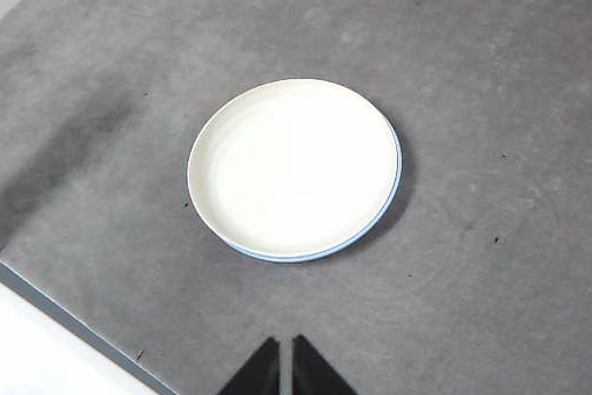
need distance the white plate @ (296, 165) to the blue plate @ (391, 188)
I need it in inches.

4.0 in

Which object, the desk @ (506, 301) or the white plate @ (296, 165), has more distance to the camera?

the white plate

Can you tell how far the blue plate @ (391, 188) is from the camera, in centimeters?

46.7 cm

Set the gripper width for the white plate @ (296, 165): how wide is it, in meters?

0.210 m

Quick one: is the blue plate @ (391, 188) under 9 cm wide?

no

